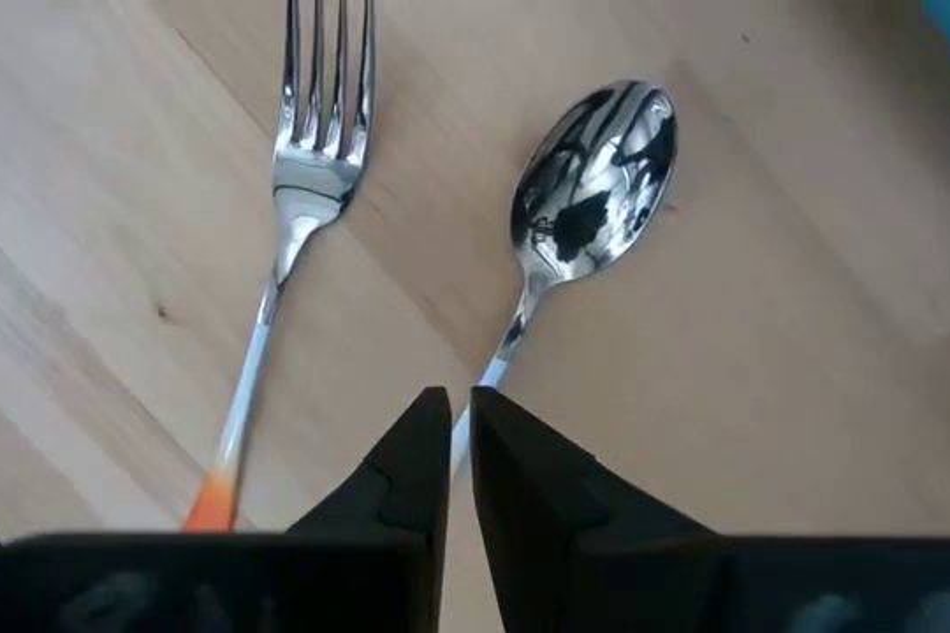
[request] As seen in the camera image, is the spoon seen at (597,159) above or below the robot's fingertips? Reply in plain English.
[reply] The spoon seen at (597,159) appears above the robot's fingertips in the camera image.
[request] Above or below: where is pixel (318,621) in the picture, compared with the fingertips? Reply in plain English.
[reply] In the picture, pixel (318,621) is below the fingertips.
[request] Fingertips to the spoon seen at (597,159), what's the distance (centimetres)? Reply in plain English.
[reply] roughly 6.6 centimetres
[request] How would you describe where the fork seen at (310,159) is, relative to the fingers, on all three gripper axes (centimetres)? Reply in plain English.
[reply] 3.8 centimetres to the left, 4.1 centimetres up and 6.7 centimetres forward to get there.
